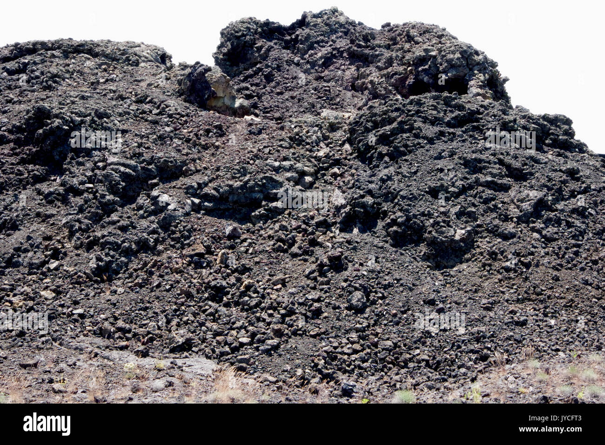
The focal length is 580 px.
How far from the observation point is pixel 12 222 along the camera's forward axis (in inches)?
541

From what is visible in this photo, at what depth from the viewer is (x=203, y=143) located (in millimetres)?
15922

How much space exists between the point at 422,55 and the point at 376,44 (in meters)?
2.28

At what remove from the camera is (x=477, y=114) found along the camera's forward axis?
1578 centimetres

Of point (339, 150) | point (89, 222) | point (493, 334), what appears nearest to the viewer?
point (493, 334)

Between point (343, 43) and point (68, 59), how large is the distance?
902 cm

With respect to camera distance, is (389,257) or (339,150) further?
(339,150)

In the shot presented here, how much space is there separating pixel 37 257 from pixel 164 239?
109 inches

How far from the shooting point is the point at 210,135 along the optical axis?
16.2m

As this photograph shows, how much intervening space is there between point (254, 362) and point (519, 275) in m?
6.00

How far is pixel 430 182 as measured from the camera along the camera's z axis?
1426 cm

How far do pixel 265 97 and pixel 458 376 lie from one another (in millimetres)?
10857

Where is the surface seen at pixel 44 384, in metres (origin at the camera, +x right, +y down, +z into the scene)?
(-4.30, 2.70, 9.60)

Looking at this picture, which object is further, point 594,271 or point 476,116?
point 476,116

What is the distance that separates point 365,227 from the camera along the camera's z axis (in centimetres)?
1388

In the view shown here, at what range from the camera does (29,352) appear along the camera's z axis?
35.1 ft

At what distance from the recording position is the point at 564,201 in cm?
1405

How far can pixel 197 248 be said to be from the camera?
43.6 ft

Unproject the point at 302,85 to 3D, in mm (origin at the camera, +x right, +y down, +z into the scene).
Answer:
(-8, -4426, 18688)

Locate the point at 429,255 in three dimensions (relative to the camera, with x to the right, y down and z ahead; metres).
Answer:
(2.88, 0.74, 13.09)

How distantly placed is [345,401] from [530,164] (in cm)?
826

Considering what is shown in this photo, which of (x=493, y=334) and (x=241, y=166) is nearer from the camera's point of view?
(x=493, y=334)

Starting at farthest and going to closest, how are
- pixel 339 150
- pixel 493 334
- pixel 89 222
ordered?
pixel 339 150
pixel 89 222
pixel 493 334
